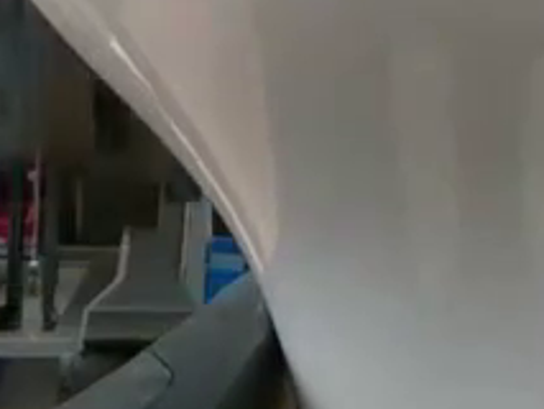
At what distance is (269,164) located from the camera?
7.2 centimetres

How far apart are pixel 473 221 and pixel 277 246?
0.062 ft

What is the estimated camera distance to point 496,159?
0.209ft

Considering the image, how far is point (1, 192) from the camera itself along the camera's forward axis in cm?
255.9

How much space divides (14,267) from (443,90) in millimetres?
2755

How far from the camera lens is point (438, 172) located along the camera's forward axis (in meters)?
0.066

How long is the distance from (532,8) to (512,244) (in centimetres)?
2.0

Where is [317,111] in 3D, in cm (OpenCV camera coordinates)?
(0.4, -0.8, 6.8)

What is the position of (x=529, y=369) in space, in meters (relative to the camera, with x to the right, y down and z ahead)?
(0.023, 0.014, 0.071)

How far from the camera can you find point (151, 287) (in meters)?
0.448

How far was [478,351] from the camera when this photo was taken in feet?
0.234

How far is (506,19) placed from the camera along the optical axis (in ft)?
0.189

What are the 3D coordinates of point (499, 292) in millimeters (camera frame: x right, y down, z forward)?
(19, 7, 69)

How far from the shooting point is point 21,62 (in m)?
0.216

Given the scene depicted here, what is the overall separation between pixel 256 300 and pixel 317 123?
2.7 centimetres

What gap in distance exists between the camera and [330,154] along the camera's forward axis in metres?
0.069

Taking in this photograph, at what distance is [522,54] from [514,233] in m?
0.016
